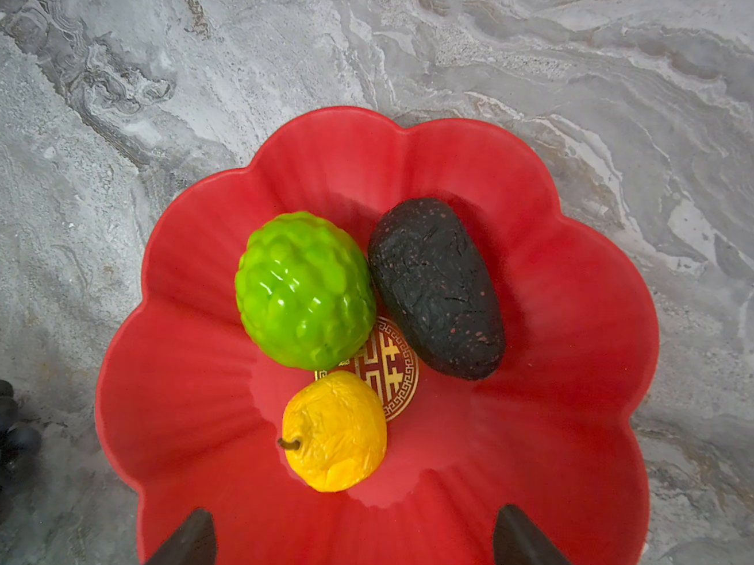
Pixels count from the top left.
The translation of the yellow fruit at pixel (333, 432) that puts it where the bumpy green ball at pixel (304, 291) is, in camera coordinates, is 0 inches to the left, 2 inches up and 0 inches forward.
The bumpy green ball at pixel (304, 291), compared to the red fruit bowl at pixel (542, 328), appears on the left side in the image.
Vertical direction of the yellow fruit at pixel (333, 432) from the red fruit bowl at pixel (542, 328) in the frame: down
